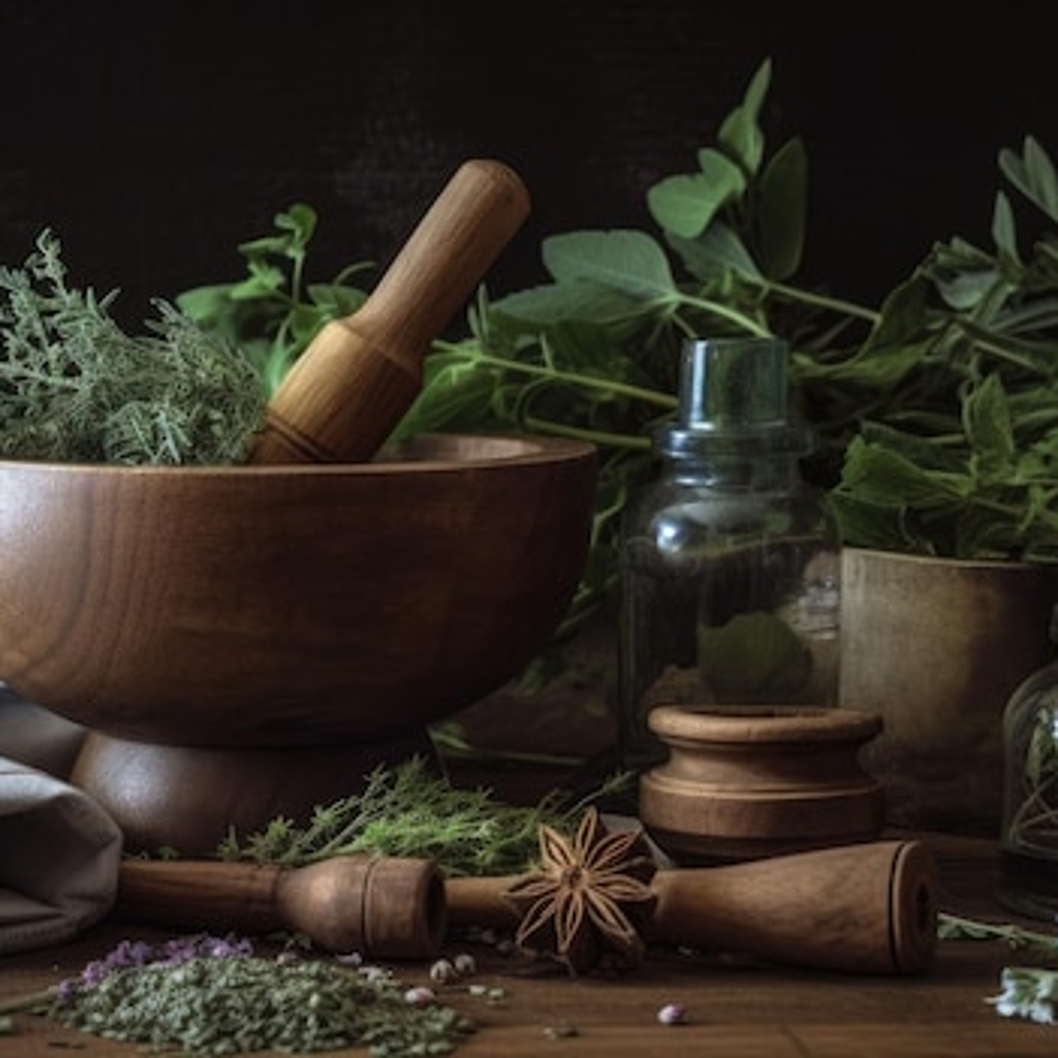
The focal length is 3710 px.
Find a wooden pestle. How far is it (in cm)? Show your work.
Pixel: (776, 908)
Endpoints: (444, 896), (932, 908)
Span in the image = sqrt((932 - 444)^2 + (908 - 896)^2) = 488 px
Actual span ≈ 11.9 cm
Depth = focal length * actual span / span in the image = 3710 * 11.9 / 488 = 90.5 cm
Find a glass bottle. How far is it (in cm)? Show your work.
Pixel: (727, 553)
Endpoints: (661, 761), (749, 339)
Span in the image = sqrt((749 - 661)^2 + (761 - 339)^2) = 431 px
Actual span ≈ 12.6 cm
Depth = focal length * actual span / span in the image = 3710 * 12.6 / 431 = 108.5 cm
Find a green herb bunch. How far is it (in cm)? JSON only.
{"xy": [52, 381], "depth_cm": 102.0}
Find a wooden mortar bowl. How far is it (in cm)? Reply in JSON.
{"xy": [263, 586], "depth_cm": 95.3}
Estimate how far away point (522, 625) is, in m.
0.999
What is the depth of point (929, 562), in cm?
105.1
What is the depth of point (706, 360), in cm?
106.5
